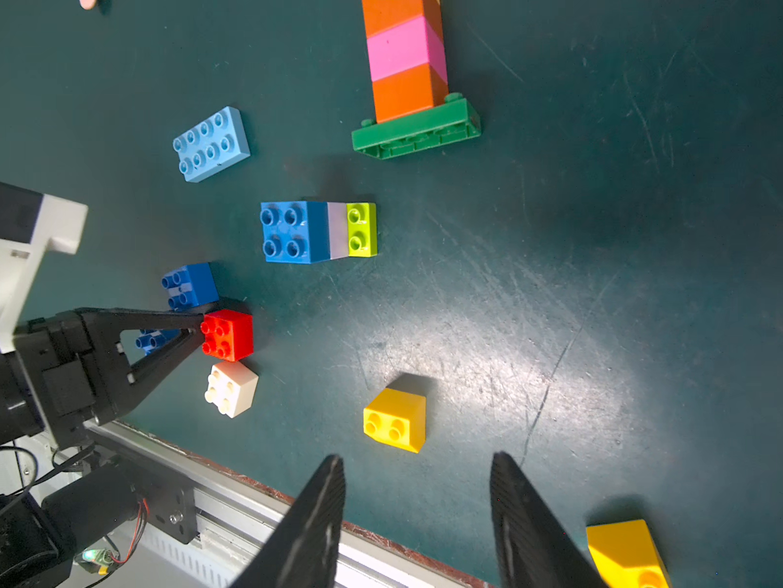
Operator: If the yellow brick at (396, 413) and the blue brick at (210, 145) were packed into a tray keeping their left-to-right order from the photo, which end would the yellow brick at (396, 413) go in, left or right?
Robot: Right.
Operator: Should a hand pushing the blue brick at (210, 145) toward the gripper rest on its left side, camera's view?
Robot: Yes.
